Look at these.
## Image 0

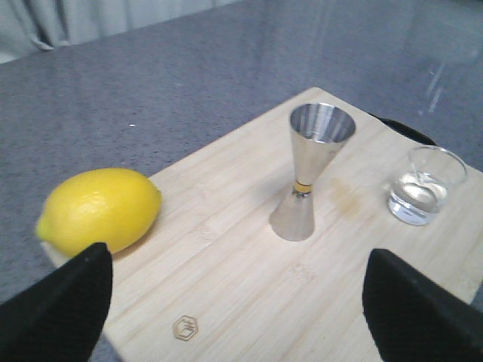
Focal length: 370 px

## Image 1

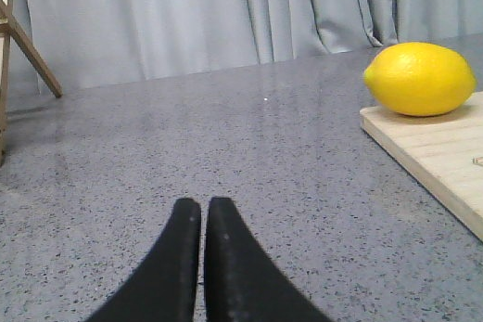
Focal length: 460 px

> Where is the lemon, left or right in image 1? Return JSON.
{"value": "right"}
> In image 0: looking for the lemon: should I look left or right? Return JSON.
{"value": "left"}
